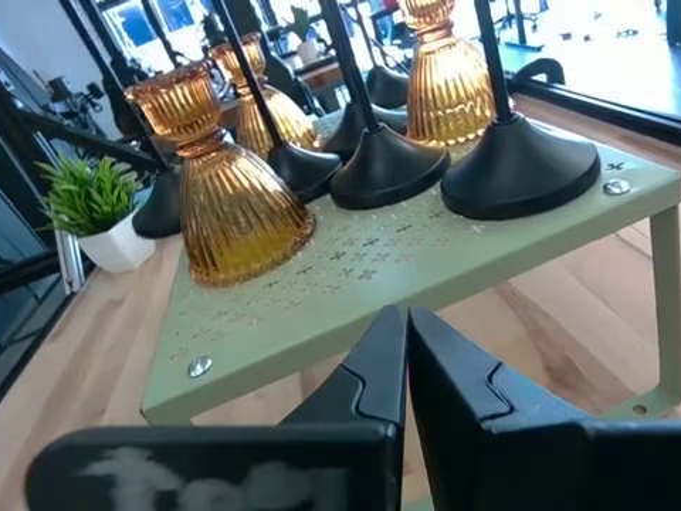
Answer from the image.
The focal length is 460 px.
What depth does the camera see the surface at (260, 364) at? Roughly is fine. Depth: 7 inches.
Estimate the distance that separates the surface at (329, 171) and the surface at (620, 84). Roughly is fine. About 133 inches, straight-line.
distance from the surface at (439, 216) to the surface at (260, 364)? Roughly is fine. 4 inches
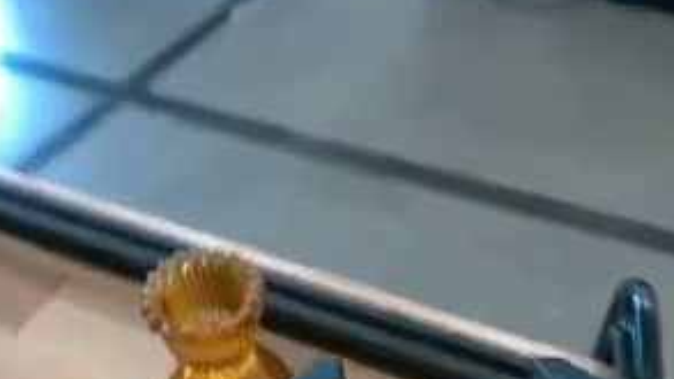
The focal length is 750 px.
What depth does the camera see the surface at (194, 53) at? Roughly is fine. Depth: 90 inches.
Estimate the distance that separates the surface at (527, 14) and the surface at (120, 79). Roughly is fine. About 50 inches, straight-line.
distance from the surface at (194, 53) to the surface at (592, 327)? Roughly is fine. 56 inches
